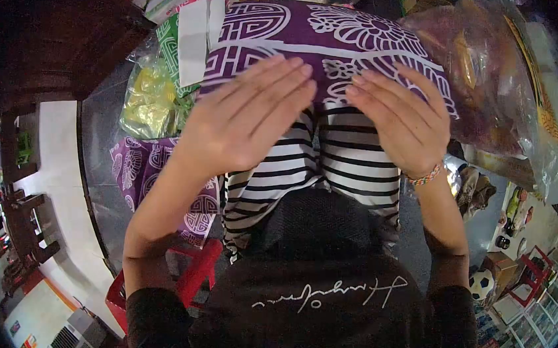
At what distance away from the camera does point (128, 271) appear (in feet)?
0.65

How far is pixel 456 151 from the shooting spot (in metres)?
0.63

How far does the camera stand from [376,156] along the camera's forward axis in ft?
0.80

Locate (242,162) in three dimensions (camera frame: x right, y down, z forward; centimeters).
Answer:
(-2.6, -0.8, 14.4)

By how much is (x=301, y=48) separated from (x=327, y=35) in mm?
45

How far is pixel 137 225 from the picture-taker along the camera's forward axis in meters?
0.21

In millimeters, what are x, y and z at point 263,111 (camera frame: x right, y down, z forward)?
(-12, -46, 143)

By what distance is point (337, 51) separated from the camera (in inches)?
7.29

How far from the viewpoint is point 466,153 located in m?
0.60

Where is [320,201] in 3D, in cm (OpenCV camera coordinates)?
(6.8, 4.5, 32.4)

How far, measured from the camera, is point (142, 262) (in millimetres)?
206

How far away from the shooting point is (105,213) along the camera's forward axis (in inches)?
32.89

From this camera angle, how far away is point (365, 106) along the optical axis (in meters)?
0.15
